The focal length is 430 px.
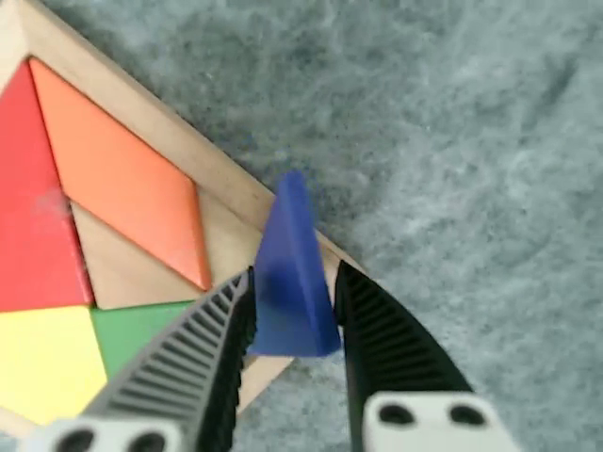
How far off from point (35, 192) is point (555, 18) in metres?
0.153

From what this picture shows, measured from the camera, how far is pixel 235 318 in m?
0.105

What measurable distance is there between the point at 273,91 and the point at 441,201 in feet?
0.205

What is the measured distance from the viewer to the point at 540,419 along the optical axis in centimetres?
16.9

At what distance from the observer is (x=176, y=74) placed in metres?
0.122

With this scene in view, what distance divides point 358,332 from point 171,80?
0.281 feet

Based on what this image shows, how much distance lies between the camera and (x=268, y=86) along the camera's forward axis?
12.3 centimetres

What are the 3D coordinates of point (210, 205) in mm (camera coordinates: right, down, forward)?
(-25, -5, 131)

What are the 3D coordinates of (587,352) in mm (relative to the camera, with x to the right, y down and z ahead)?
(108, 48, 156)

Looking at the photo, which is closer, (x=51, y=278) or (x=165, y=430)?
(x=165, y=430)

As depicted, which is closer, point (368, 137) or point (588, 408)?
point (368, 137)

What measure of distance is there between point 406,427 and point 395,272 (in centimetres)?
7.5

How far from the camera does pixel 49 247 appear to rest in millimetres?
133

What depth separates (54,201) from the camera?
0.128 m

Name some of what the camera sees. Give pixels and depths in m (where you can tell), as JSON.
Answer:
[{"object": "blue triangle", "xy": [290, 273]}, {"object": "orange parallelogram", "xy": [122, 170], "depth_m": 0.124}]

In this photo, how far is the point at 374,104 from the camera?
0.125 meters

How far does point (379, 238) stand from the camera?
0.140 meters
